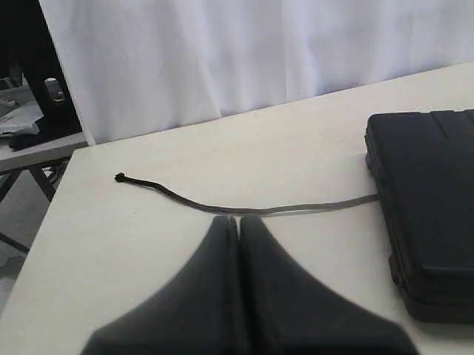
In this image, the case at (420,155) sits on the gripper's right.
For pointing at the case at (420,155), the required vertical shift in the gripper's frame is down.
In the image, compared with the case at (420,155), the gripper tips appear lower.
